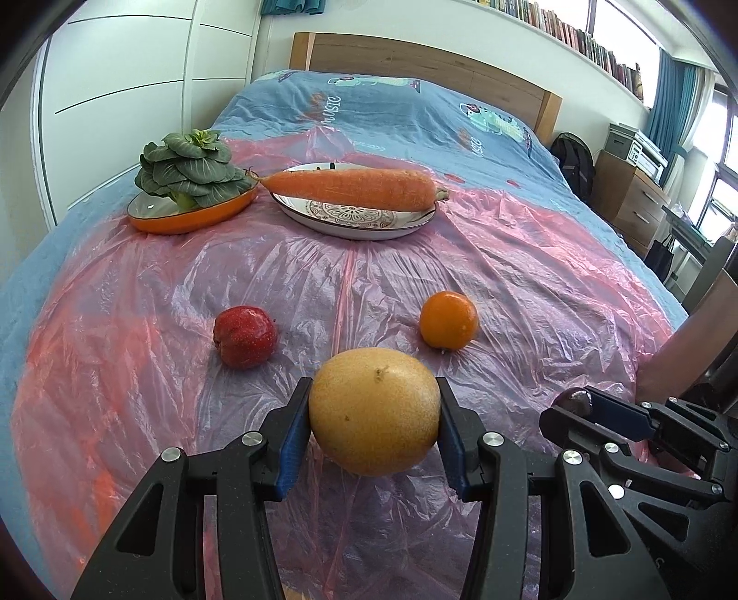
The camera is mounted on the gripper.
How much distance separates the camera from the point at (x=463, y=193)?

roughly 380 millimeters

Camera-to-point at (x=483, y=105) range?

roughly 933 millimeters

The point at (x=502, y=84) closer than the point at (x=148, y=349)?

no

How far does the camera sit from the point at (x=330, y=301)?

roughly 185 millimeters

